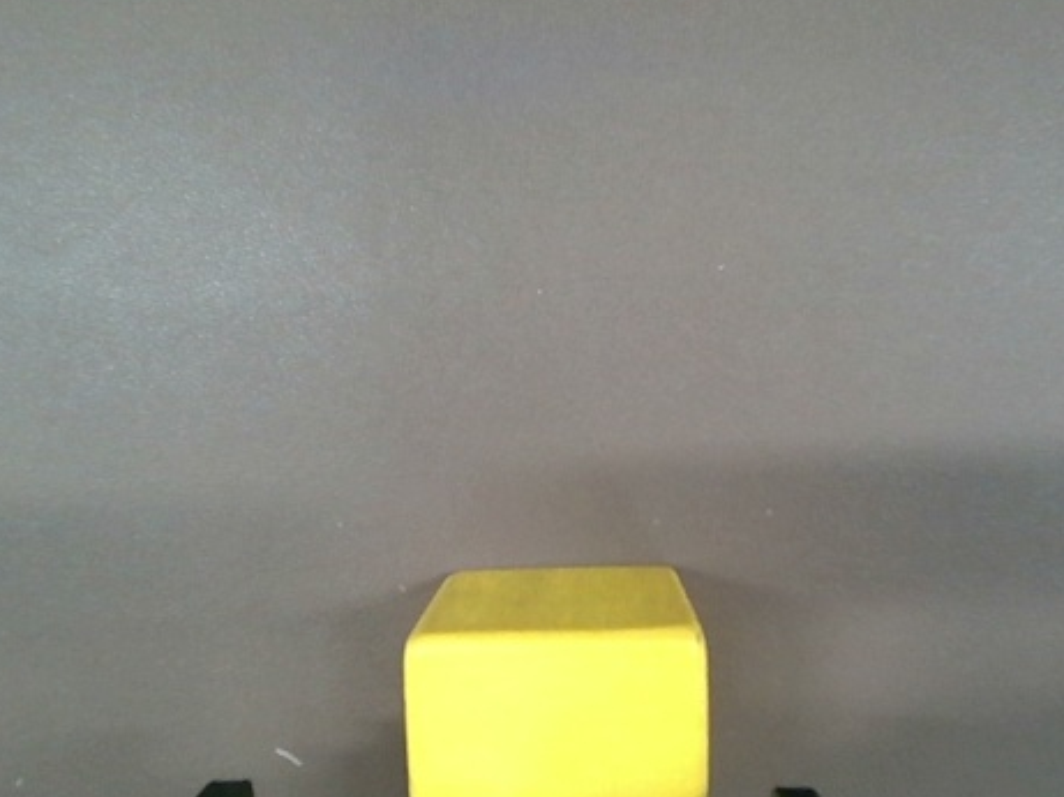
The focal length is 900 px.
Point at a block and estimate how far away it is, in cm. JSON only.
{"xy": [557, 738], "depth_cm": 14.3}
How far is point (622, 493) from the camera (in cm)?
19.0
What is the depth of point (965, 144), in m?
0.180
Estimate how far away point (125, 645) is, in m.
0.195
